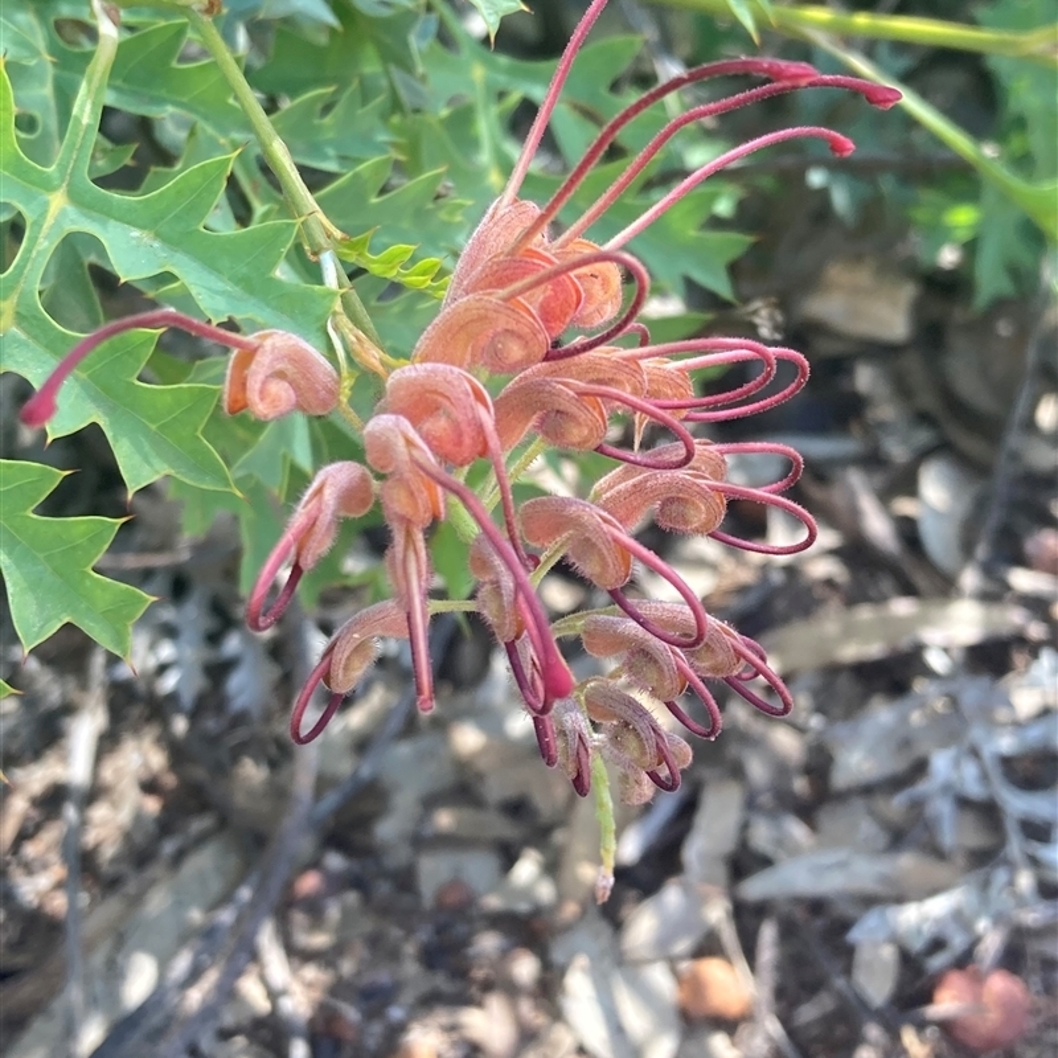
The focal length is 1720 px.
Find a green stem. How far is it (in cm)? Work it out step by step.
Position in the image: (282, 167)
Endpoints: (192, 8), (377, 344)
Apparent size = sqrt((377 - 192)^2 + (344 - 8)^2) = 384 px
True size ≈ 4.0 cm
Distance = focal length * true size / apparent size = 1720 * 4.0 / 384 = 17.9 cm
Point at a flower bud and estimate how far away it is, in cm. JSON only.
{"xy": [279, 378], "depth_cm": 15.5}
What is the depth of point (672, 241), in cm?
25.3
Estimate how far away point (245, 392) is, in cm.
15.3
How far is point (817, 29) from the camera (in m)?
0.262
